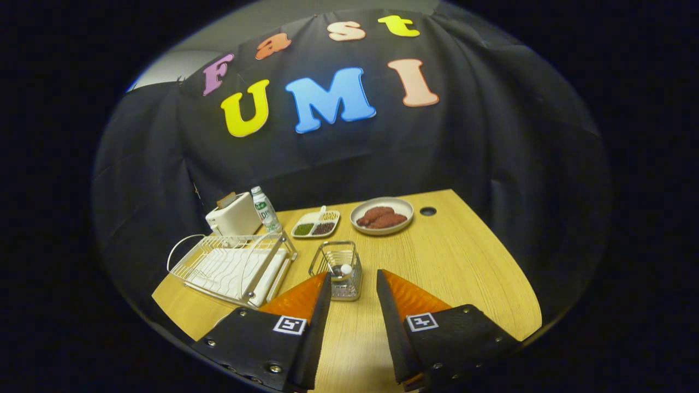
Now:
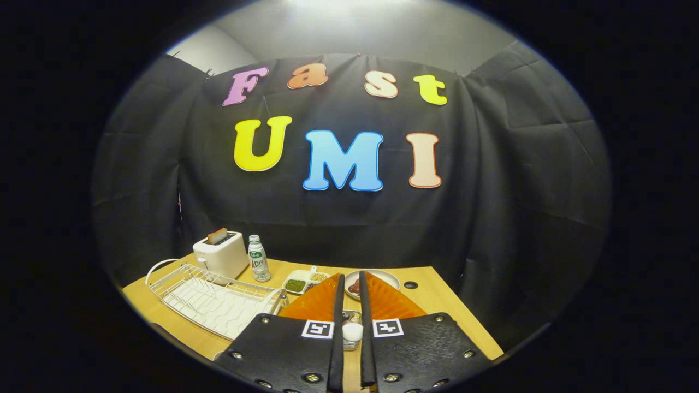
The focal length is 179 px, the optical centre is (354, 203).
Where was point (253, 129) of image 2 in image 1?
[236, 101]
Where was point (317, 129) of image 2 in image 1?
[294, 80]
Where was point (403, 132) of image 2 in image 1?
[382, 62]
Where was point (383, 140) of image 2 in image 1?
[364, 72]
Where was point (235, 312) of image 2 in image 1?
[247, 270]
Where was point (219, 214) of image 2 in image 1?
[230, 184]
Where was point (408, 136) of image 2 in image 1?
[389, 64]
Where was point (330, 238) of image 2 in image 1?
[338, 176]
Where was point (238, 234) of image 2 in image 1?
[245, 194]
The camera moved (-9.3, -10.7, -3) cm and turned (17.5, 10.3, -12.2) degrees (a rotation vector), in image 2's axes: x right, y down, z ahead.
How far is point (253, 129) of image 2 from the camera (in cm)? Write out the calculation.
Same point in image 1: (236, 101)
Lens distortion: too large to triangulate
Depth: about 68.2 cm
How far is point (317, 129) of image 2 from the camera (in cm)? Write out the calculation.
Same point in image 1: (294, 80)
Lens distortion: too large to triangulate
Depth: about 70.8 cm
